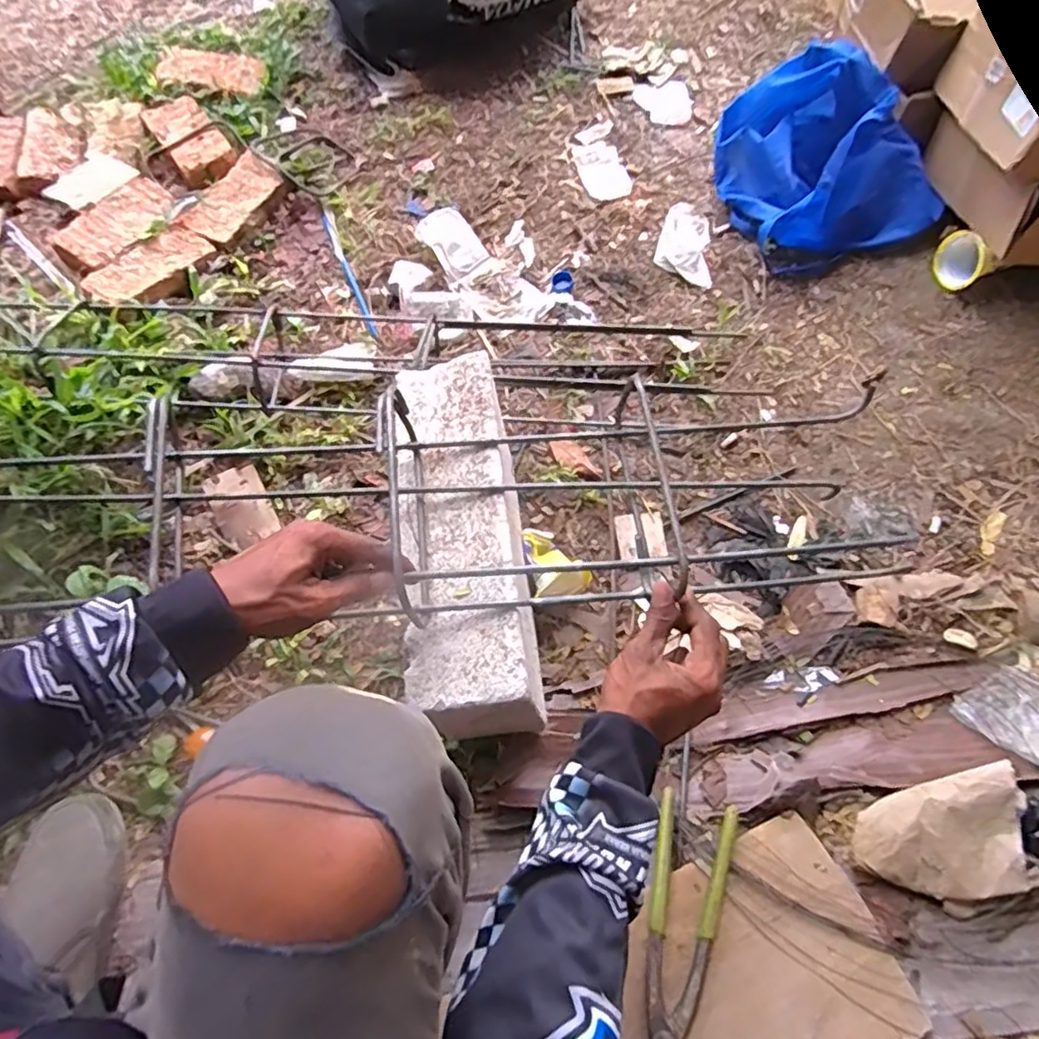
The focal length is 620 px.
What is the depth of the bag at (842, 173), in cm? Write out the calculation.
Opposite edges: (808, 44), (890, 247)
Real size ~ 31.1 cm
Apparent size = sqrt((890 - 808)**2 + (247 - 44)**2) = 219 px
Distance from the camera = focal length * real size / apparent size = 620 * 31.1 / 219 = 88.0 cm
